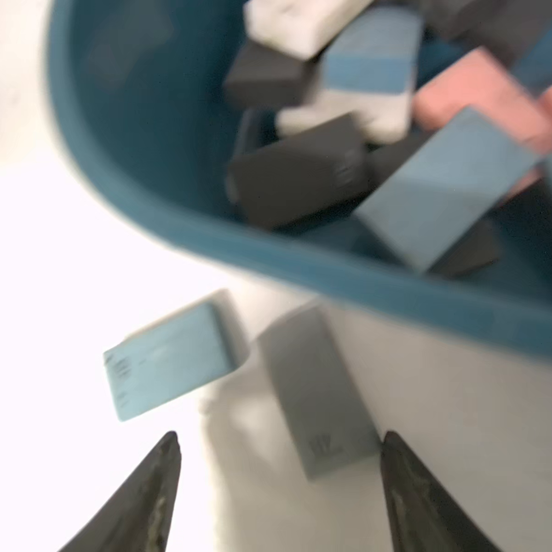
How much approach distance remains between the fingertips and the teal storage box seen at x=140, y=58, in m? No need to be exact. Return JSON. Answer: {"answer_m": 0.03}
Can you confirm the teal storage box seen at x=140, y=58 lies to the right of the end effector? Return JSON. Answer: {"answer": false}
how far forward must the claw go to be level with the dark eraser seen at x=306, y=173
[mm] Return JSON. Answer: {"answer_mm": 39}
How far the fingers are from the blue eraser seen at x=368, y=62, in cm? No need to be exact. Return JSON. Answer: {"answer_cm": 11}
